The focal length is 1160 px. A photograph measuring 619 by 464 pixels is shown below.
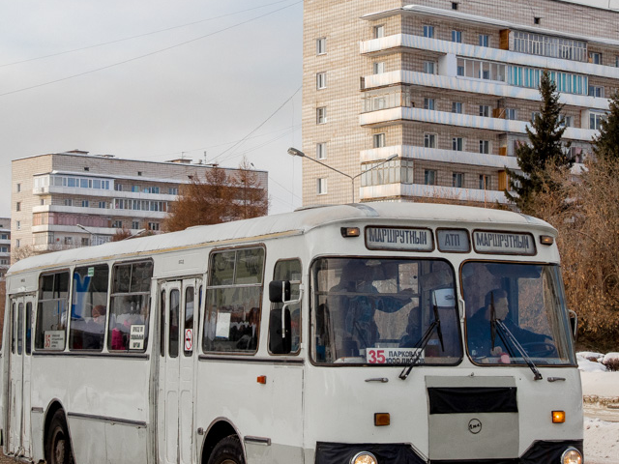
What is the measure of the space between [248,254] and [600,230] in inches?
1518

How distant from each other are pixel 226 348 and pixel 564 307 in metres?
3.08

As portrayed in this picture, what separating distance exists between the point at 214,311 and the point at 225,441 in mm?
1272

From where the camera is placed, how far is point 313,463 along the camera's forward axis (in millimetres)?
9106

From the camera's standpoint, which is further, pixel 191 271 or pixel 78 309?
pixel 78 309

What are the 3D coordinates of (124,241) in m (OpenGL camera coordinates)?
(-2.23, -0.11, -14.02)

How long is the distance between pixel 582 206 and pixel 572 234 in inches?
95.2

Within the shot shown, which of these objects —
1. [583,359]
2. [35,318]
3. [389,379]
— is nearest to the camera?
[389,379]

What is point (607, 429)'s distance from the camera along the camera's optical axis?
883 inches

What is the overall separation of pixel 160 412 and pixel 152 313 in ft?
3.54

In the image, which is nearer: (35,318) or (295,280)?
(295,280)

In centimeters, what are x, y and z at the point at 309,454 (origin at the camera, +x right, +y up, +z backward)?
(0, -176, -917)

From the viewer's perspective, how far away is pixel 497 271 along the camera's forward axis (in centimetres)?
984

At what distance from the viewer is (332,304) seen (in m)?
9.36

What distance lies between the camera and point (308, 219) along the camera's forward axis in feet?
31.8

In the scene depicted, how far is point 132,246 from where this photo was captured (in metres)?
13.3

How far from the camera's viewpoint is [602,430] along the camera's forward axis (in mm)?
22534

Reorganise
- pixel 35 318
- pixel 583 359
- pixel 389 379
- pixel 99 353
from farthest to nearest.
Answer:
pixel 583 359 → pixel 35 318 → pixel 99 353 → pixel 389 379

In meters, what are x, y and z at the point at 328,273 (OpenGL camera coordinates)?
(0.15, -0.33, -9.43)

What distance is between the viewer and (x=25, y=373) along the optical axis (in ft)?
53.3

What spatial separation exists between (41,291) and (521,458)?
27.7ft

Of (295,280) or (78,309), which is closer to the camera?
(295,280)

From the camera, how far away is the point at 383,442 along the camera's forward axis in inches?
355
